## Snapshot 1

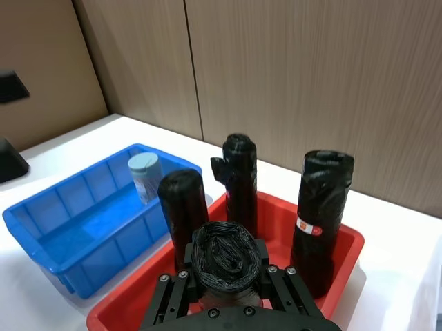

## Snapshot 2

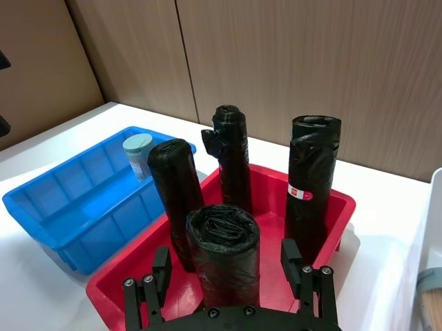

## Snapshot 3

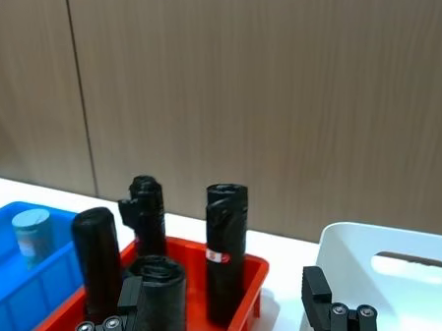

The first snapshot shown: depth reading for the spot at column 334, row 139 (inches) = 17.5
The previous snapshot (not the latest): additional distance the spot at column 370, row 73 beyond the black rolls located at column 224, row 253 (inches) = 8.7
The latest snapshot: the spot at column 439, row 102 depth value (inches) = 18.7
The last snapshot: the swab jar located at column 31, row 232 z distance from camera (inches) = 20.2
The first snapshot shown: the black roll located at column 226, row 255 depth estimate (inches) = 5.6
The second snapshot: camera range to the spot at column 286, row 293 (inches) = 11.5
